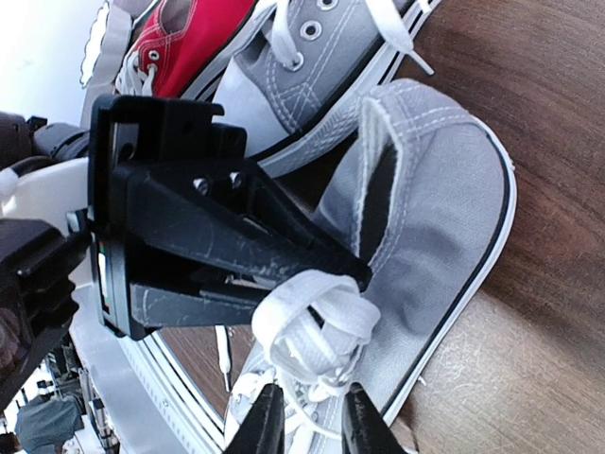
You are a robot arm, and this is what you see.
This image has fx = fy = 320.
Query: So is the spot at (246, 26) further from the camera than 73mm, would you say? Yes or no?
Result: Yes
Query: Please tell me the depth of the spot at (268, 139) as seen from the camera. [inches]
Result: The depth is 5.8in.
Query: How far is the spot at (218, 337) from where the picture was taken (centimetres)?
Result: Around 24.3cm.
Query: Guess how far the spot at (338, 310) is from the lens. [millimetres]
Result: 94mm or so.
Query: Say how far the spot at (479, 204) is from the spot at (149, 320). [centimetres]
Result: Close to 12.4cm.
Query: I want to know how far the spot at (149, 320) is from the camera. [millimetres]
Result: Close to 104mm.
